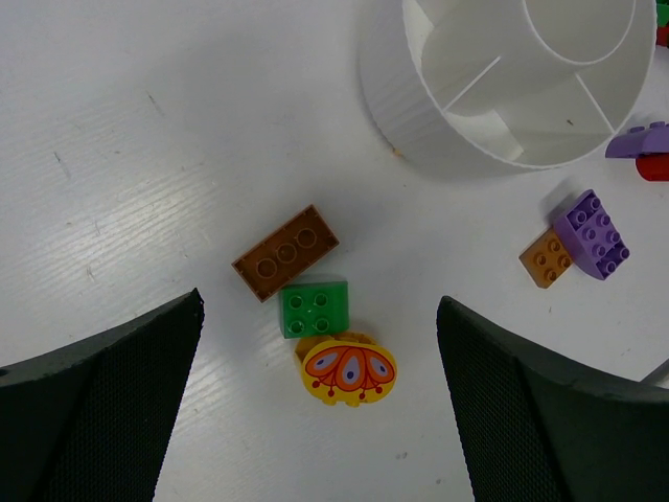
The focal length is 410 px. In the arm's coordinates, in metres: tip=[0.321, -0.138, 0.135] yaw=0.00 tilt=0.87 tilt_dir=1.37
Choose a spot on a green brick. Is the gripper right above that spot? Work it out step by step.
Green brick: at (315, 309)
Going straight down, the gripper lands at: (281, 274)
Error right in the image ≈ 0.020 m
Error up in the image ≈ -0.021 m
Image right, in the arm's axes = (cos(yaw), sin(yaw)) = (cos(0.00), sin(0.00)) = (1.000, 0.000)
Image up, in the arm's axes = (-sin(yaw), cos(yaw)) = (0.000, 1.000)
Move = error right * image right + error up * image up = 0.020 * (1.000, 0.000) + (-0.021) * (0.000, 1.000) = (0.020, -0.021) m
Goal = tip + move = (0.321, -0.138) + (0.020, -0.021) = (0.341, -0.159) m
Length of the move = sqrt(0.020^2 + (-0.021)^2) = 0.029 m
Lined up (within 0.02 m)? 0.029 >= 0.02, so no
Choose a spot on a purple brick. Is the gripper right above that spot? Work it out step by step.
Purple brick: at (589, 235)
Going straight down, the gripper lands at: (281, 274)
Error right in the image ≈ 0.224 m
Error up in the image ≈ 0.028 m
Image right, in the arm's axes = (cos(yaw), sin(yaw)) = (cos(0.00), sin(0.00)) = (1.000, 0.000)
Image up, in the arm's axes = (-sin(yaw), cos(yaw)) = (0.000, 1.000)
Move = error right * image right + error up * image up = 0.224 * (1.000, 0.000) + 0.028 * (0.000, 1.000) = (0.224, 0.028) m
Goal = tip + move = (0.321, -0.138) + (0.224, 0.028) = (0.545, -0.110) m
Length of the move = sqrt(0.224^2 + 0.028^2) = 0.226 m
Lined up (within 0.02 m)? 0.226 >= 0.02, so no
